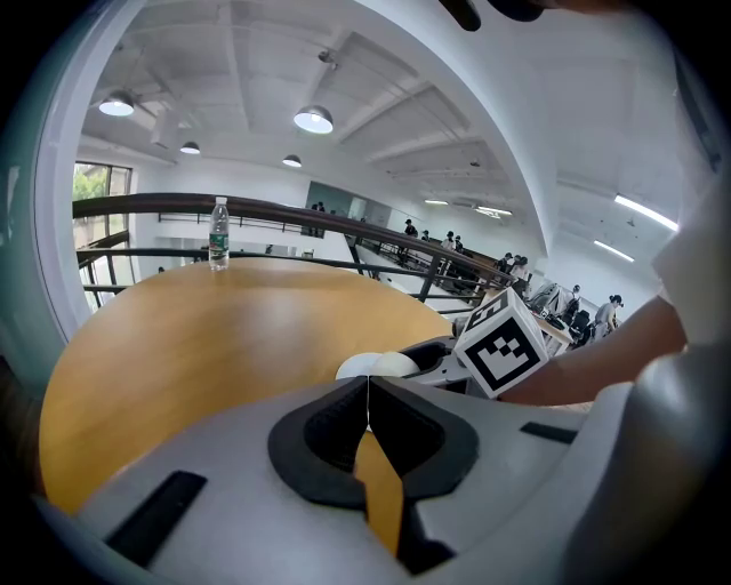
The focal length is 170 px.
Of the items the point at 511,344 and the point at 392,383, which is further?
the point at 511,344

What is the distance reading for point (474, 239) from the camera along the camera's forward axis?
5428mm

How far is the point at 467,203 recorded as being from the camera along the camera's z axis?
5212 millimetres

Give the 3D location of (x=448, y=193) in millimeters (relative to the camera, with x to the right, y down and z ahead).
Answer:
(2981, -3523, 5439)

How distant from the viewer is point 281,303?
16.11 inches

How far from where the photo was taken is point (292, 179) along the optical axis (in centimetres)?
514.3

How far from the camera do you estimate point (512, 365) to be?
0.376ft

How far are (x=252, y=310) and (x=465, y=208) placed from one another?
7.15m

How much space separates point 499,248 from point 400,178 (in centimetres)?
441.6

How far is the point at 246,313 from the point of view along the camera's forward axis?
0.33 metres

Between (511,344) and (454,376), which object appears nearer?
(511,344)

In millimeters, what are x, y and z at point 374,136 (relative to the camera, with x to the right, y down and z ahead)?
(232, -4525, 4062)

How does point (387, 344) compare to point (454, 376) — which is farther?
point (387, 344)

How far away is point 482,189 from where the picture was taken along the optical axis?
4.34 m

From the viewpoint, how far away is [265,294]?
42.4 cm

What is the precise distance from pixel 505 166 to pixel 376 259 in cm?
449.2

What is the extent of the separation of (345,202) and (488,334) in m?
7.04

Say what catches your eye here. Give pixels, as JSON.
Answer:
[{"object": "water bottle", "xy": [218, 234]}]
